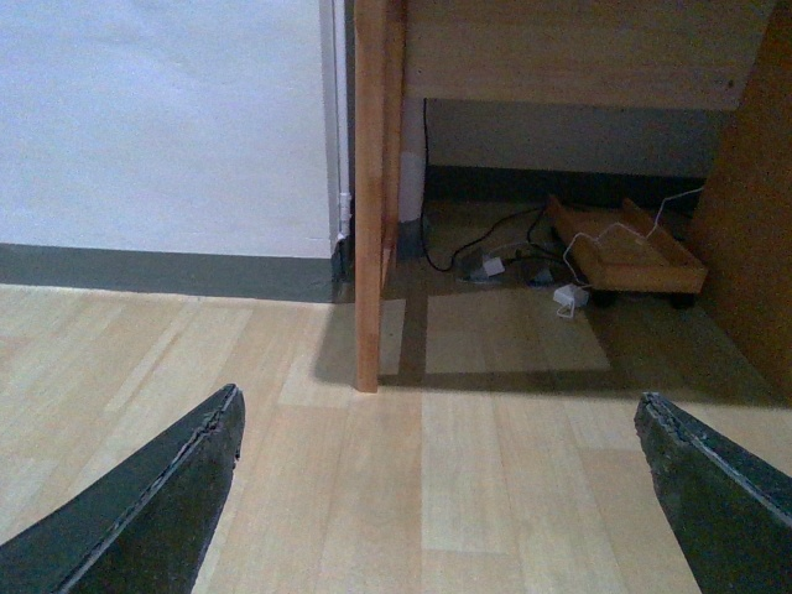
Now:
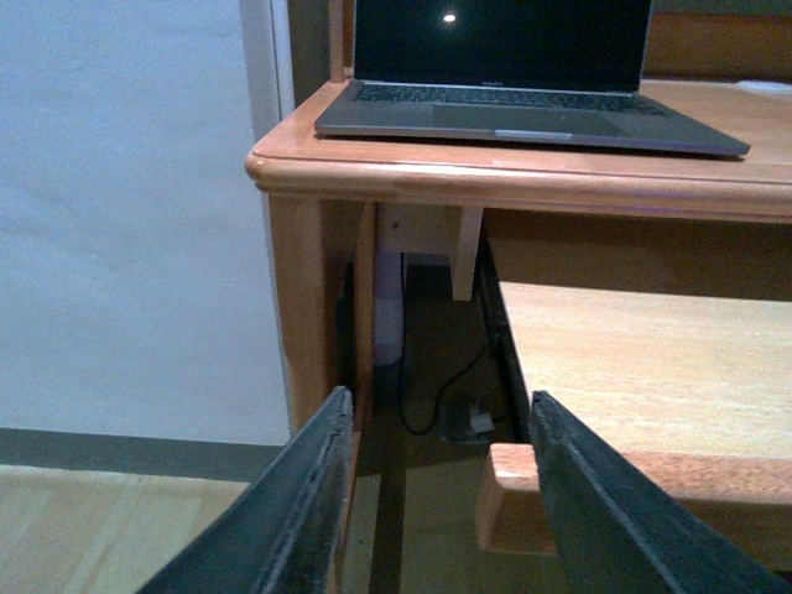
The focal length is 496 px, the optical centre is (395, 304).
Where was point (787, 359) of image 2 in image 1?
out of view
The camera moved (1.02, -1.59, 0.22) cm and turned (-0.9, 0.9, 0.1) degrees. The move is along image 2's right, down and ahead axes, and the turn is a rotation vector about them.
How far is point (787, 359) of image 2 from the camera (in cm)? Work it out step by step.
Same point in image 1: out of view, so can't triangulate
Depth: about 28.0 cm
